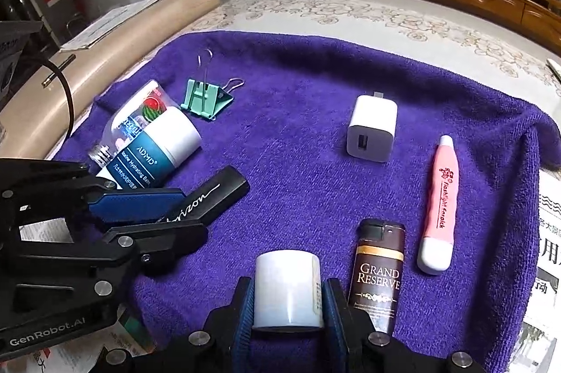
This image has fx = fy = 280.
(1) Scanning the image left to right, which of the white cylinder at [289, 303] or the dark bottle at [374, 291] would the arm reach last?
Solution: The dark bottle
(2) If things can only be pushed leftward in the camera's view, which of the white cylinder at [289, 303] or the dark bottle at [374, 291] should be pushed to widen the gap between them?
Solution: The white cylinder
